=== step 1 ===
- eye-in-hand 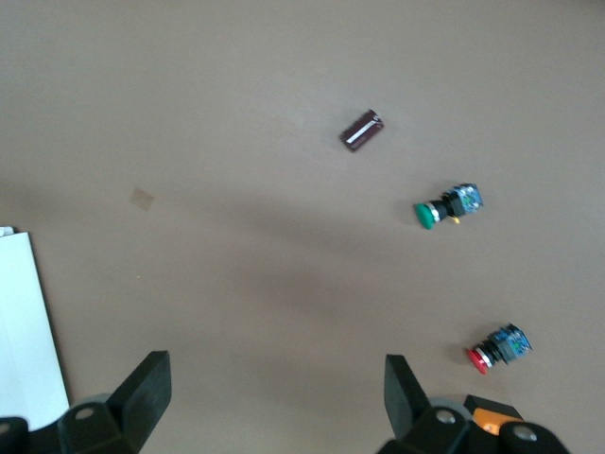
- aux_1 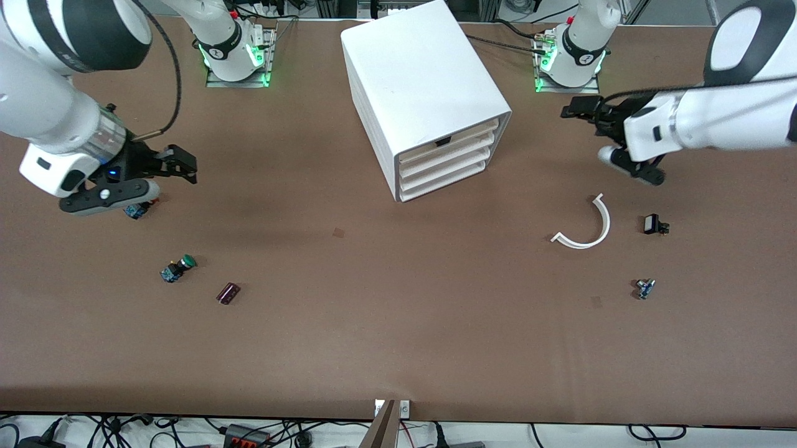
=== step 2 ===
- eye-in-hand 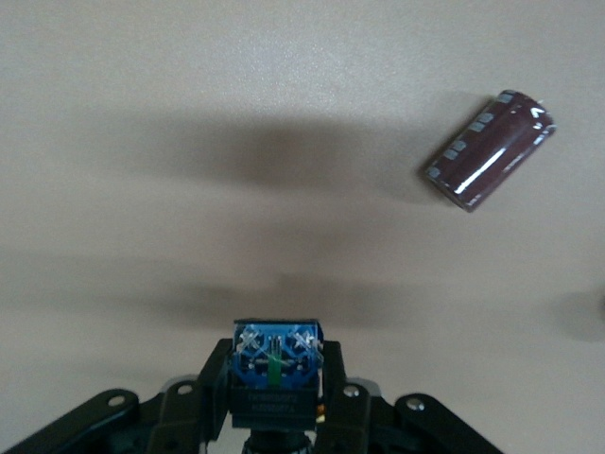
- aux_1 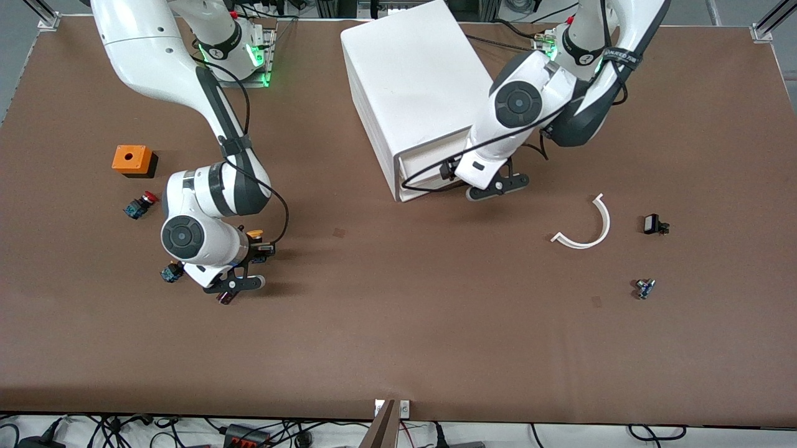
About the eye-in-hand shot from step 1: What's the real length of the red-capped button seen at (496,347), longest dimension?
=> It measures roughly 8.1 cm.
